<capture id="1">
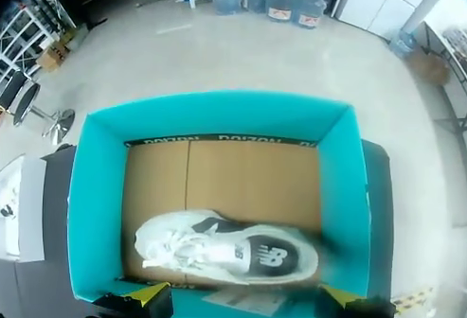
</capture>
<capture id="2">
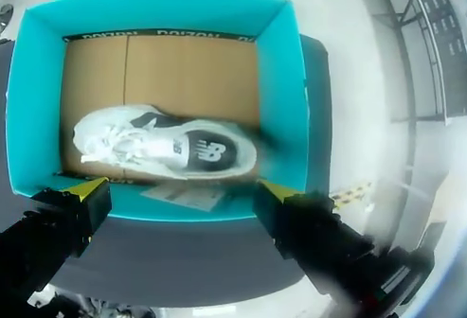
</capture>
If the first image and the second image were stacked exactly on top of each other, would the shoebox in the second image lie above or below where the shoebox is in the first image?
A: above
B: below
A
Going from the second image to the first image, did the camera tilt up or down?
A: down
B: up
B
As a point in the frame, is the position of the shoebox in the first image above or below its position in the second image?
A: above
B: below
B
